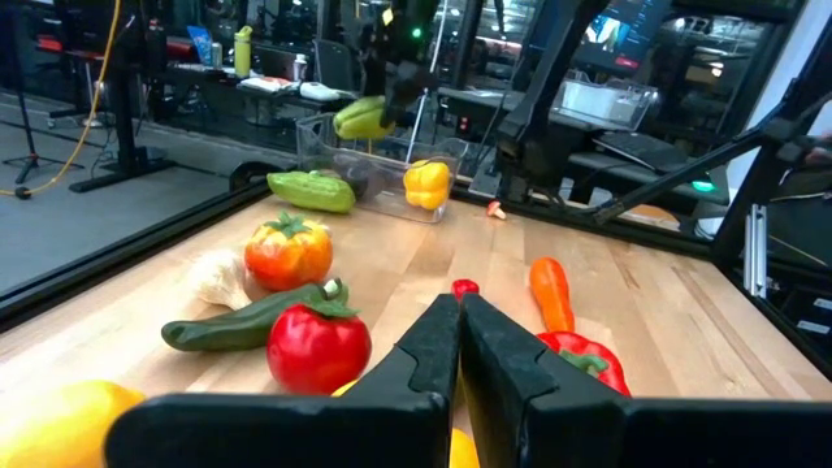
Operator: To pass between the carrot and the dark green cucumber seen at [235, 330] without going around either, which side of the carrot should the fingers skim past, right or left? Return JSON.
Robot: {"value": "left"}
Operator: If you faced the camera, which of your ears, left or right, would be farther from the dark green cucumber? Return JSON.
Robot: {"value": "left"}
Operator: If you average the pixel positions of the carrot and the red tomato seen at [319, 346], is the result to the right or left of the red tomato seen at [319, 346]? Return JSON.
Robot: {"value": "right"}
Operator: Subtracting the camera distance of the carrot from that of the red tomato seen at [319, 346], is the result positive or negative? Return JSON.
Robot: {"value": "negative"}
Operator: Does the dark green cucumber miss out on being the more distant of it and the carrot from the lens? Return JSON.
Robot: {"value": "yes"}
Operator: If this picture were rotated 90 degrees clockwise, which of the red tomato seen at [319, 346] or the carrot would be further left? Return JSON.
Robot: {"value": "the red tomato"}
